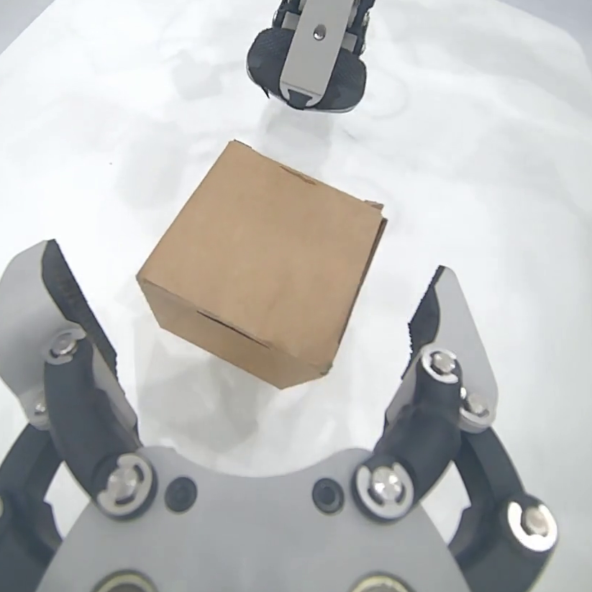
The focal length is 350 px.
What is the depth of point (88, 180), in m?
0.235
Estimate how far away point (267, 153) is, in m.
0.269
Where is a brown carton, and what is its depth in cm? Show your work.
Location: (258, 271)
Edges: (171, 225), (352, 306)
Size in the image = √((352 - 171)² + (306 - 225)²) = 198 px
Actual size ≈ 7.9 cm
Distance from the camera = focal length × actual size / size in the image = 350 × 7.9 / 198 = 14.0 cm
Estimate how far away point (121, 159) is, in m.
0.246
